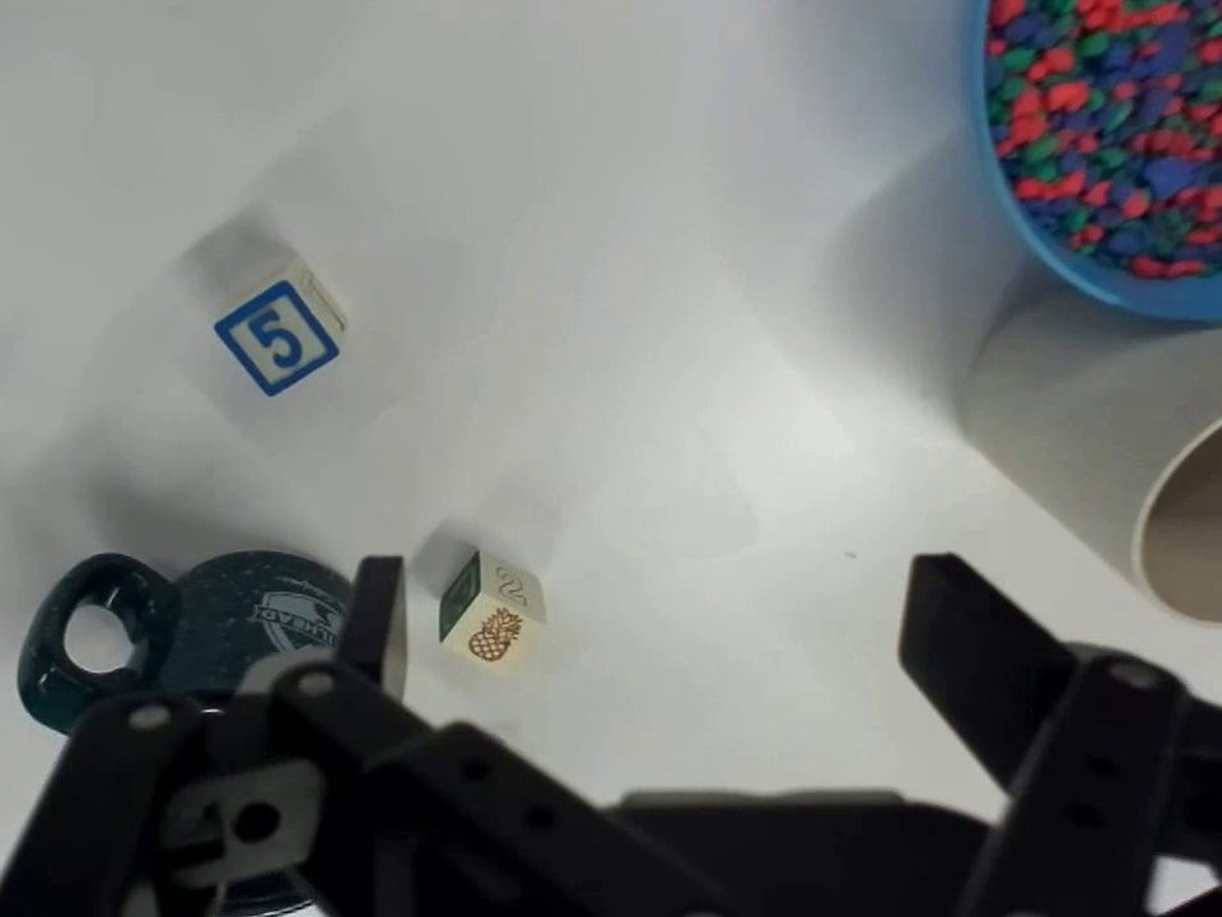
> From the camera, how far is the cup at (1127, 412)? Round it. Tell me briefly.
Depth: 10 in.
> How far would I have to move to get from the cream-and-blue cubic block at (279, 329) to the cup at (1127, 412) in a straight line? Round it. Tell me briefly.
10 in
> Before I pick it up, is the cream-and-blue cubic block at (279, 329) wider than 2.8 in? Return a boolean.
false
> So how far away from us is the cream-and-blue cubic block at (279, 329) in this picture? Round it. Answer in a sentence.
That's 12 in.
